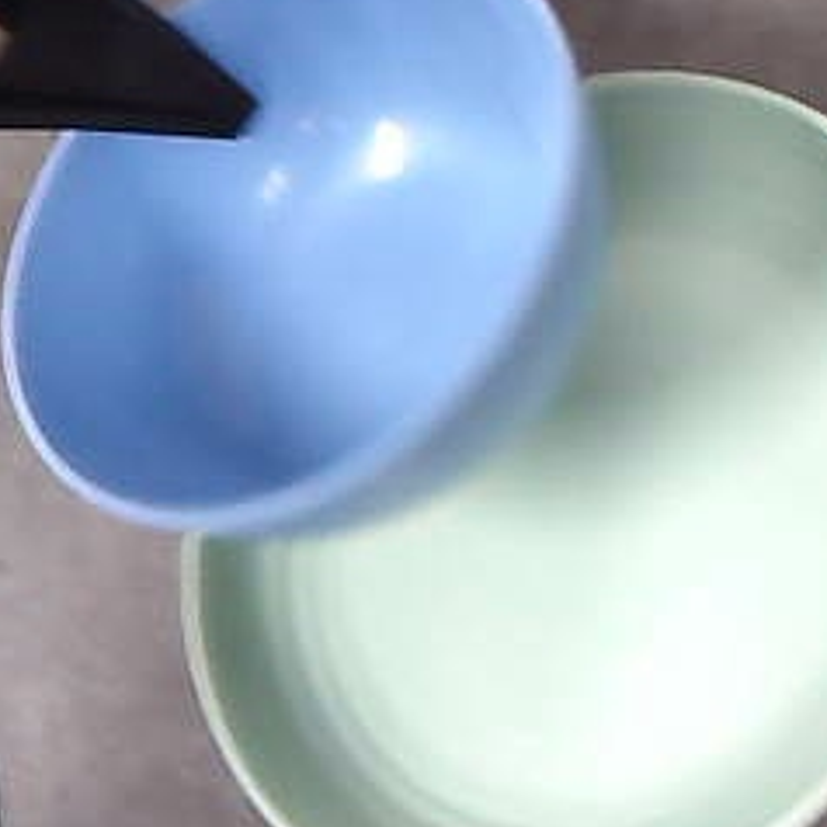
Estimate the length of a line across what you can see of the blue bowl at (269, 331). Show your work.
True size ≈ 13.4 cm
Edge pixels: (77, 490), (551, 16)
Apparent size = √((551 − 77)² + (490 − 16)²) = 670 px
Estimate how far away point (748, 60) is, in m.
0.396
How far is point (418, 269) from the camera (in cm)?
35.9
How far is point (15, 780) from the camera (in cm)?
42.1
